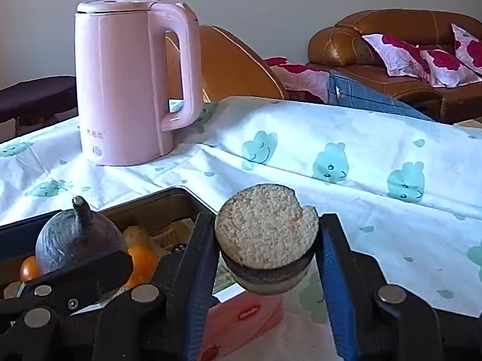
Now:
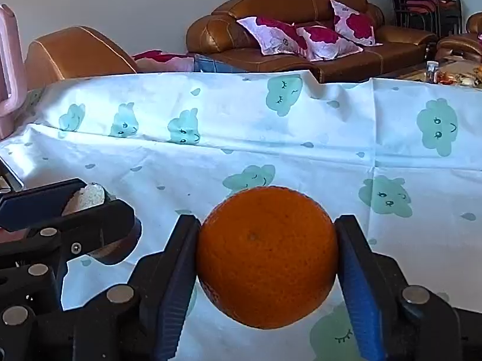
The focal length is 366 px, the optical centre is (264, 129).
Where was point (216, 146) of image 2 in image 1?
[444, 209]
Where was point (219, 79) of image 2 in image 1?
[443, 132]
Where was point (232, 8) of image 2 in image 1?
[357, 23]
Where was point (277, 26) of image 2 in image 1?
[403, 47]
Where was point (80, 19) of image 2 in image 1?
[208, 19]
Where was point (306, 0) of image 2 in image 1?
[428, 22]
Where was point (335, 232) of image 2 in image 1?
on the gripper
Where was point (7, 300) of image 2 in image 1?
on the gripper
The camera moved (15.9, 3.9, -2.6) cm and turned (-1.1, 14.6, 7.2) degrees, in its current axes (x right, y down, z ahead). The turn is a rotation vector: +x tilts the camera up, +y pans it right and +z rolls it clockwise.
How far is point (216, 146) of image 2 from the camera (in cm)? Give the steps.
In image 1: (444, 209)
Lens distortion: too large to triangulate
Depth by eye ≈ 41.2 cm
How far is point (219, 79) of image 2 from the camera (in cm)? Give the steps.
In image 1: (443, 132)
Lens distortion: too large to triangulate
Depth by eye ≈ 45.7 cm
